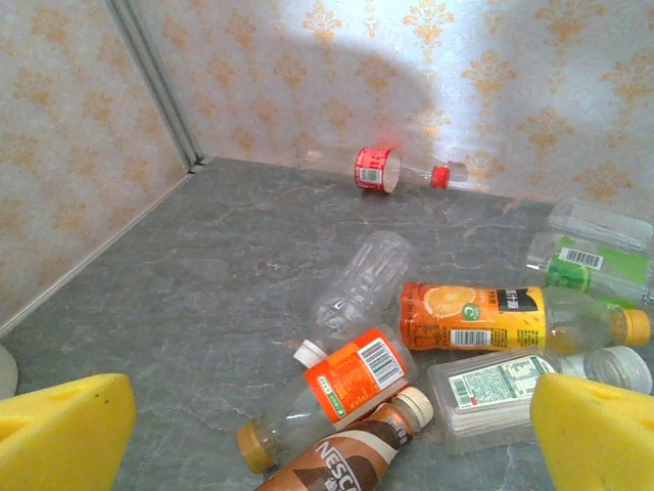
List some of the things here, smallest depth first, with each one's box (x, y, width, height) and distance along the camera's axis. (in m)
1. brown Nescafe bottle: [258, 387, 175, 104], 0.285 m
2. clear plastic bottle: [428, 347, 224, 107], 0.290 m
3. clear plastic bottle: [237, 325, 180, 149], 0.320 m
4. clear bottle orange label: [305, 328, 102, 102], 0.327 m
5. clear plastic bottle: [400, 282, 252, 73], 0.331 m
6. clear plastic bottle: [522, 232, 132, 76], 0.350 m
7. clear bottle orange label: [400, 282, 146, 69], 0.356 m
8. clear plastic bottle: [294, 231, 123, 136], 0.387 m
9. clear plastic container: [548, 198, 106, 56], 0.409 m
10. clear plastic bottle: [300, 146, 168, 47], 0.561 m

